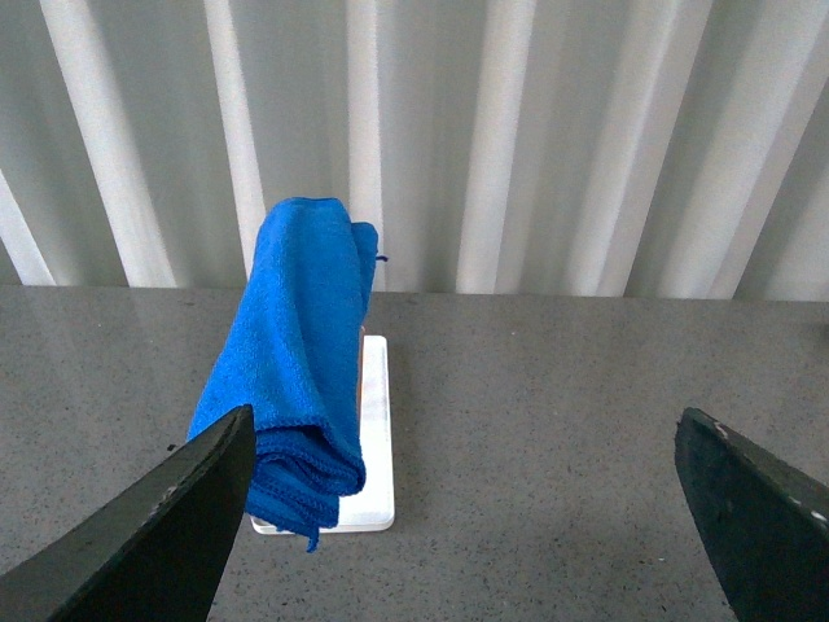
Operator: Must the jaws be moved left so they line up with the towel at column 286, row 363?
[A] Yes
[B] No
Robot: A
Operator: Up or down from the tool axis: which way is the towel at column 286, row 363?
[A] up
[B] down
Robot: B
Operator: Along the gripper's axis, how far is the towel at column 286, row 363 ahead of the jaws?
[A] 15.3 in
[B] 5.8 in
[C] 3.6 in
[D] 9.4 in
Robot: B
